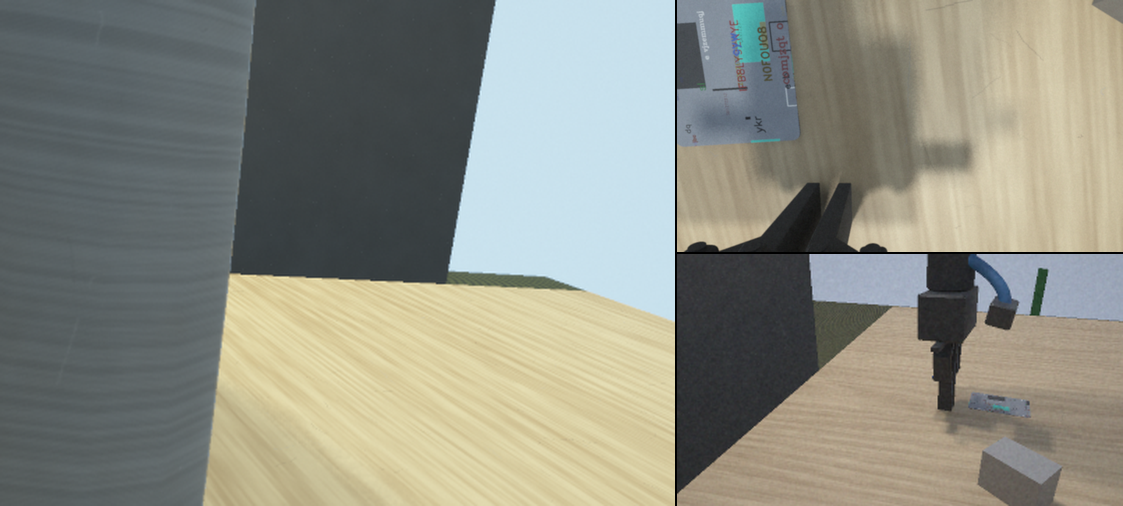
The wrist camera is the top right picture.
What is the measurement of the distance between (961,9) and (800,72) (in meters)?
0.072

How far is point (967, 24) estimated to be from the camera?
13.1cm

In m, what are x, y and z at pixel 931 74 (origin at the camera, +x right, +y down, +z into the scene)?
(0.013, -0.022, 0.135)

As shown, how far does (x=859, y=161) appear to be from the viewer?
5.54 inches

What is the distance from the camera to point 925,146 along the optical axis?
14.0 cm

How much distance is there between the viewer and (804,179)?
0.142 metres

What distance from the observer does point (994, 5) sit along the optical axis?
0.427ft

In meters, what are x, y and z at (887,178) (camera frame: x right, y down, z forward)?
(-0.006, 0.023, 0.142)

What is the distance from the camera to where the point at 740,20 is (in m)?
0.130

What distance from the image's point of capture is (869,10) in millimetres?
130

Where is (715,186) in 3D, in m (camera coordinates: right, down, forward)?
(-0.083, 0.027, 0.142)

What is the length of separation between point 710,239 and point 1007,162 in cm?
14.0

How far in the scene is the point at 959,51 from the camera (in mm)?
133

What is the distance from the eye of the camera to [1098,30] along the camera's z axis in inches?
5.19
